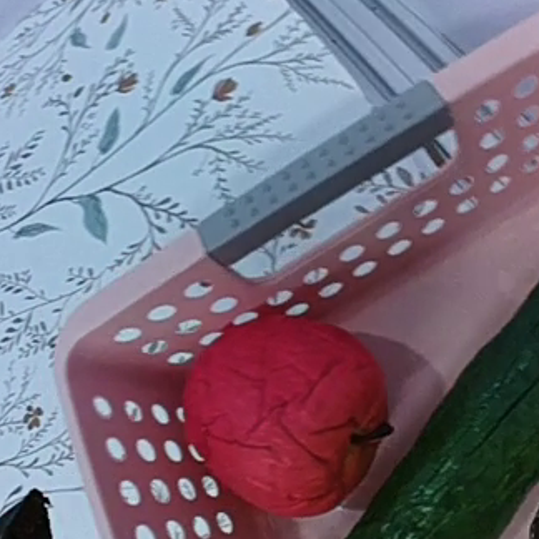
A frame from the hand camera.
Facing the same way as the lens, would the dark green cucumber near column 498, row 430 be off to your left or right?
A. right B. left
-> A. right
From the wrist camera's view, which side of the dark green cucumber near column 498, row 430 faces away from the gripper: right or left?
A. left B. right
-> B. right
